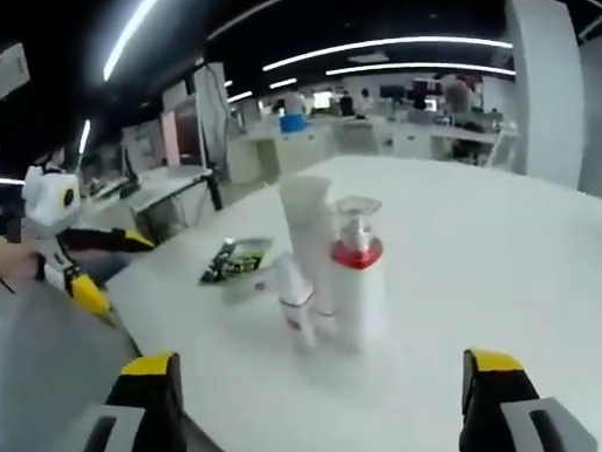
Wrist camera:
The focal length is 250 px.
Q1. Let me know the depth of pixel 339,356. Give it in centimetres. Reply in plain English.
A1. Roughly 24.9 centimetres.

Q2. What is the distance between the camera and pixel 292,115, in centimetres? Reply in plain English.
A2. That's 304.6 centimetres.

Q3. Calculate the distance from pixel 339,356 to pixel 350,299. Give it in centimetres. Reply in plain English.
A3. Roughly 8.8 centimetres in a straight line.

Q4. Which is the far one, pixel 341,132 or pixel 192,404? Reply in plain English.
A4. pixel 341,132

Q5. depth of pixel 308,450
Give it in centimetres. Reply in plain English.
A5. The camera is 15.4 centimetres from pixel 308,450.

